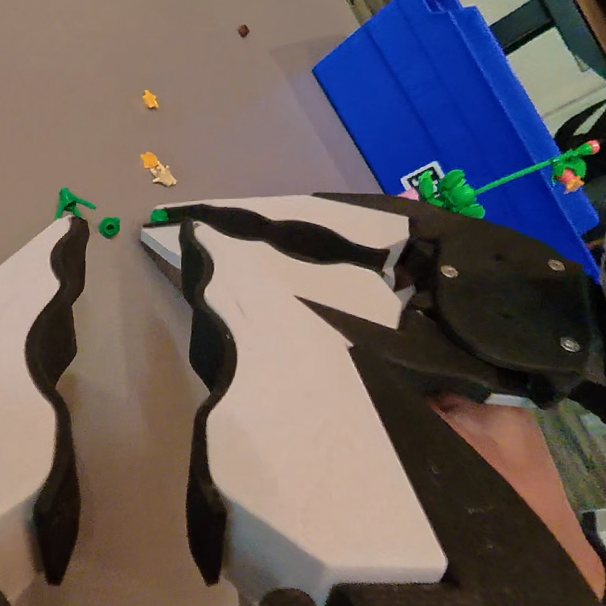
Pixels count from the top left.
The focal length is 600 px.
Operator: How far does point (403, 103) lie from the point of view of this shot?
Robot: about 19.3 inches
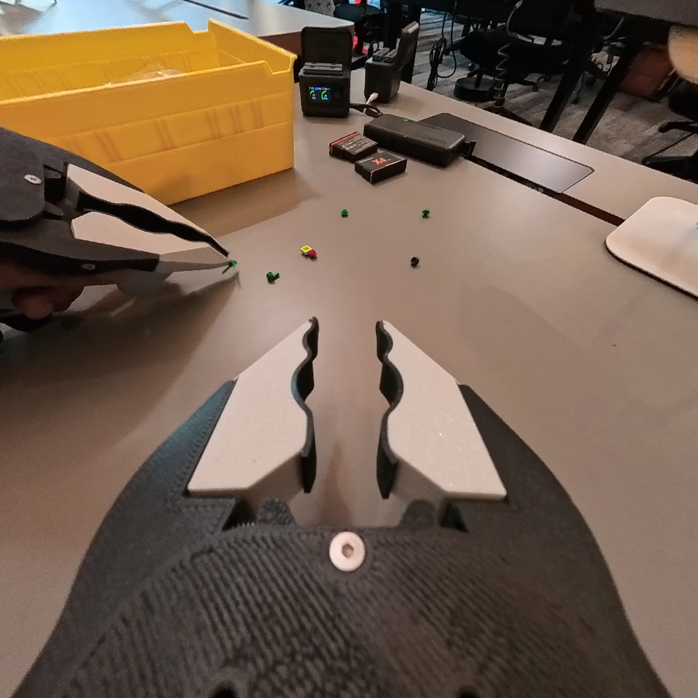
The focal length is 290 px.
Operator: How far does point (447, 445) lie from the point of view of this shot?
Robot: about 2.9 inches
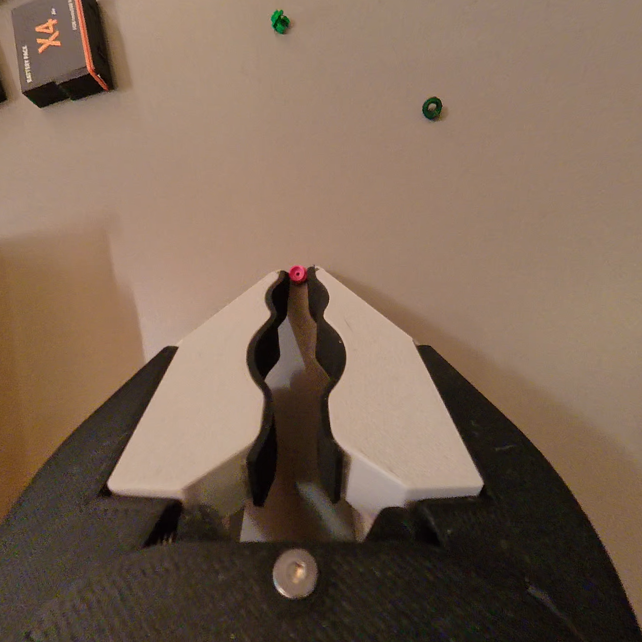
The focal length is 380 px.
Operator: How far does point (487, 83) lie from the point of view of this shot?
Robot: about 6.4 inches
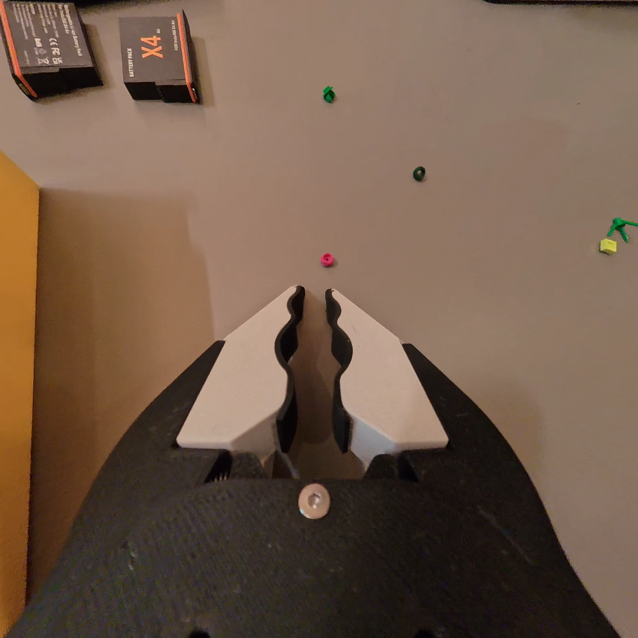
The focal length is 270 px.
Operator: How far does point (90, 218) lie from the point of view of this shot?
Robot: about 5.7 inches
